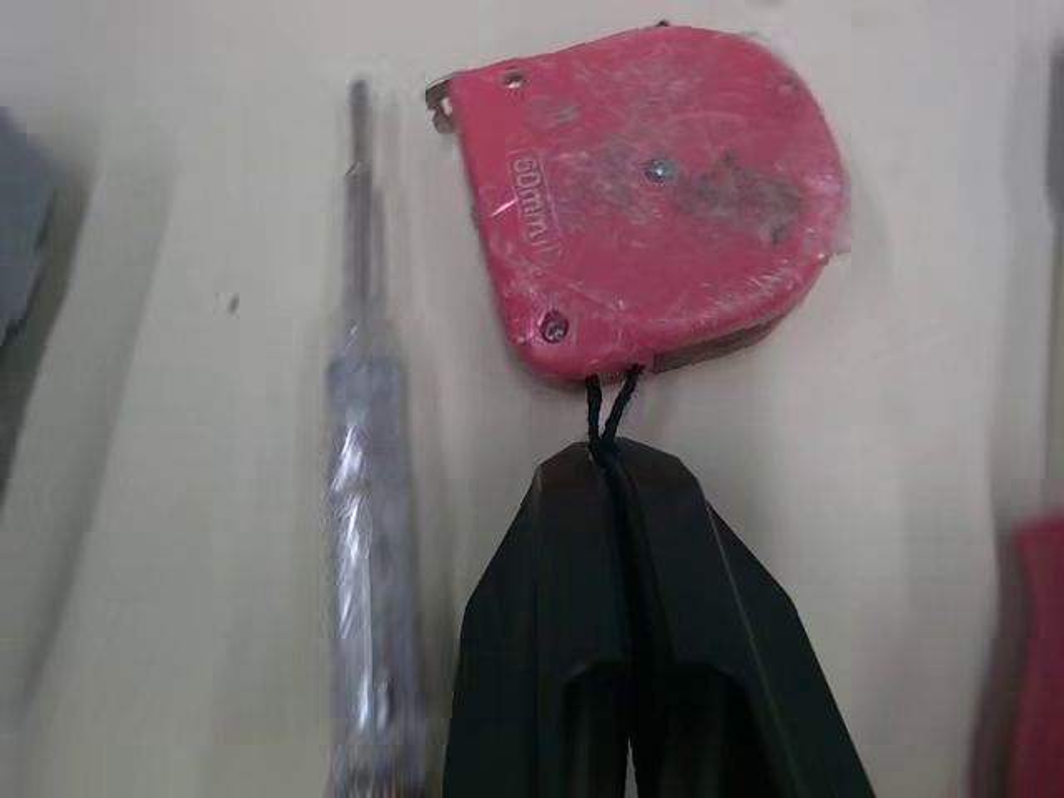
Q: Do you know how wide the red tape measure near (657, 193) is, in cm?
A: Around 6.0 centimeters across.
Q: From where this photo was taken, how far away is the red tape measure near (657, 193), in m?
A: It's about 0.103 meters away.
